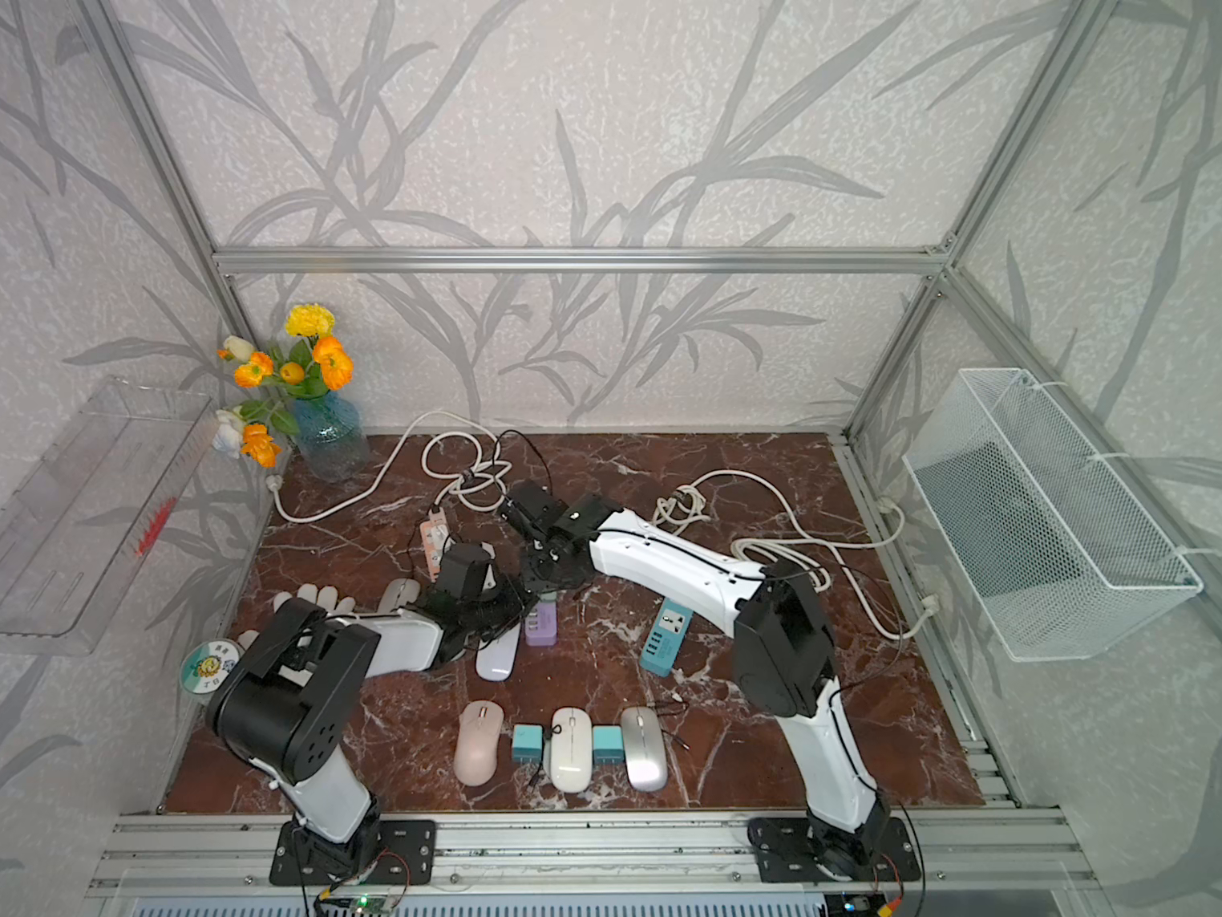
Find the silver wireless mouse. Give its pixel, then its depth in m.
(643, 734), 0.827 m
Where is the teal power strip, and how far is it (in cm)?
(660, 655), 89.5 cm
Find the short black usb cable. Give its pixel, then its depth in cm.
(664, 704), 87.4 cm
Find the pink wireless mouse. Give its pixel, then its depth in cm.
(480, 723), 82.8 cm
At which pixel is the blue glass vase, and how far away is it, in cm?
(333, 446), 108.5 cm
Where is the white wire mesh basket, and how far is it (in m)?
(1010, 497), 0.862 m
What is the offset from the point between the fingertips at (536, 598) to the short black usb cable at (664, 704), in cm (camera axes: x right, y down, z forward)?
19.0, 14.4, -7.1
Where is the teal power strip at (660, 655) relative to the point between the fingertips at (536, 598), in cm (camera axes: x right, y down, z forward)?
18.8, 7.7, -5.0
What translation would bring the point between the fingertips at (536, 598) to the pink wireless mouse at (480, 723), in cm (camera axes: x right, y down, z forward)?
-7.7, 15.3, -11.7
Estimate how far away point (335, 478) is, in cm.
114.7
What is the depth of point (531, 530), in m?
0.716
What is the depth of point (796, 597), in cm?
54.0
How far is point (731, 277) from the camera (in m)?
1.020
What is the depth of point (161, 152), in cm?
81.7
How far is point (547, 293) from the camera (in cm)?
103.7
